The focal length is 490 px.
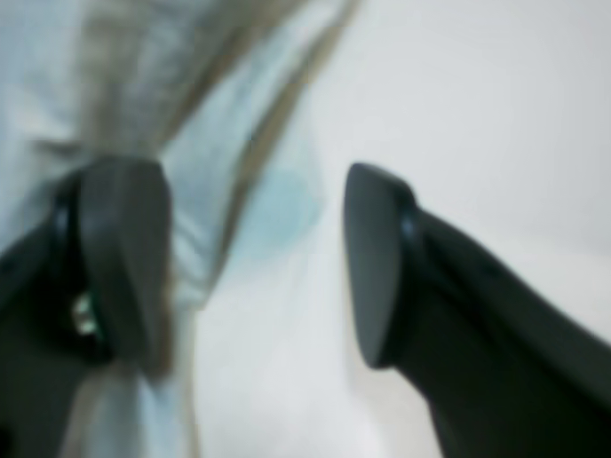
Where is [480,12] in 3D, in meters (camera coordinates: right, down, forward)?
(0.045, -0.057, 0.134)

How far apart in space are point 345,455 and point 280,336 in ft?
0.13

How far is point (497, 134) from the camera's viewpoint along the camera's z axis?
5.49 inches

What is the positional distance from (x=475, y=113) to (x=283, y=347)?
8.2 cm

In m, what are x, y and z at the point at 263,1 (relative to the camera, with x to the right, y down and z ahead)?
(-0.011, -0.057, 0.122)

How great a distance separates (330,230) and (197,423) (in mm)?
63

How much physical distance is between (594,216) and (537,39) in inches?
2.10

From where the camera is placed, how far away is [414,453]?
0.14 metres

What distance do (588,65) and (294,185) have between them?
9.1cm

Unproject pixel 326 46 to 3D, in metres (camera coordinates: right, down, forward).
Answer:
(0.005, -0.047, 0.127)

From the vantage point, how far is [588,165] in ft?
0.49

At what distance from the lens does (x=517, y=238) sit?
0.14 m

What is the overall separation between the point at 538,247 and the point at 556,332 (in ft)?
0.29

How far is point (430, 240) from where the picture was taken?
3.42 inches

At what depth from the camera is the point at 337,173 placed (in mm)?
128

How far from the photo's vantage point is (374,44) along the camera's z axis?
0.13m

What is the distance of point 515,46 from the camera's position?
13.7 centimetres

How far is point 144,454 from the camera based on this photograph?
0.13 metres
